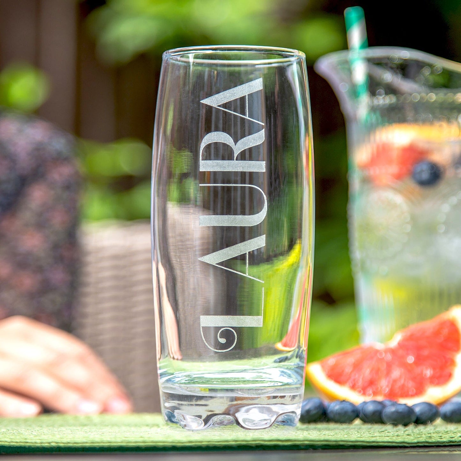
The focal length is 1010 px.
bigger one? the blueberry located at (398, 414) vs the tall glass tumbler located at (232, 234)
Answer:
the tall glass tumbler
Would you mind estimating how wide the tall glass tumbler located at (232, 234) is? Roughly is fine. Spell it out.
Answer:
six centimetres
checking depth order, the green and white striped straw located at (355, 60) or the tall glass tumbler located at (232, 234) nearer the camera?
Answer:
the tall glass tumbler
